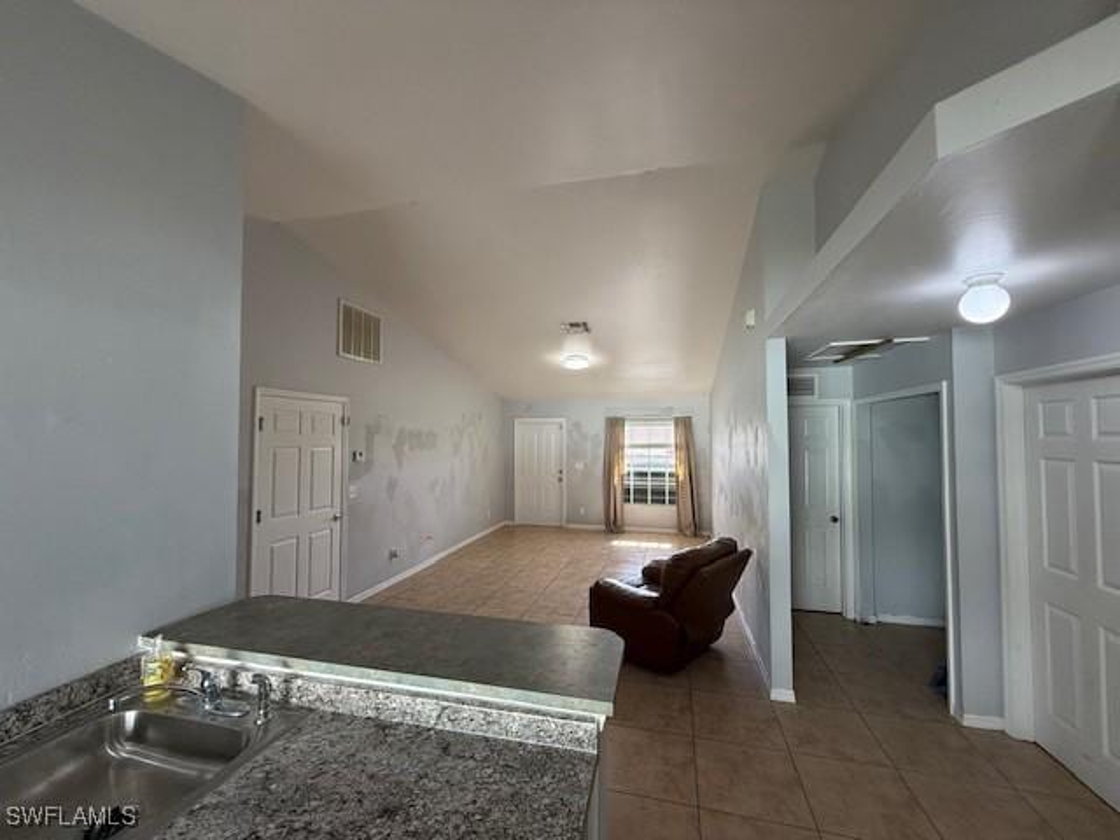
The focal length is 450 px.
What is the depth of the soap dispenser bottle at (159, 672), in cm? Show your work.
Opposite edges: (158, 635), (157, 702)
True span: about 17.4 cm
Apparent span = sqrt((158 - 157)^2 + (702 - 635)^2) = 67 px
Distance = focal length * true span / apparent span = 450 * 17.4 / 67 = 116.9 cm
